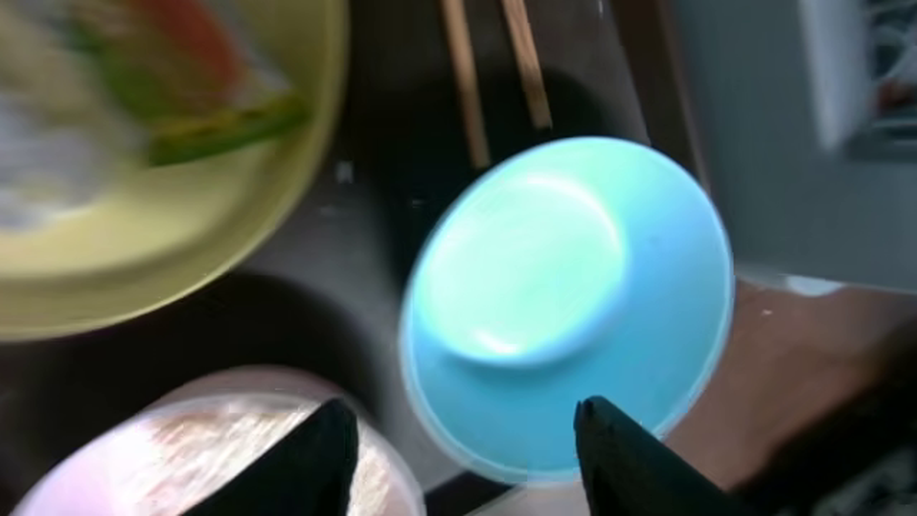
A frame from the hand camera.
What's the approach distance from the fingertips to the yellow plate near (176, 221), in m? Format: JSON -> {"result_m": 0.073}
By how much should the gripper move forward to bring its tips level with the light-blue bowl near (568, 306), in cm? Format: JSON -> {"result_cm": 9.9}
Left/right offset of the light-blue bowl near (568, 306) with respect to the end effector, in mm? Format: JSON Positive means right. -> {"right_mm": 46}
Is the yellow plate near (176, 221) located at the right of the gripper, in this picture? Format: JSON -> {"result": false}
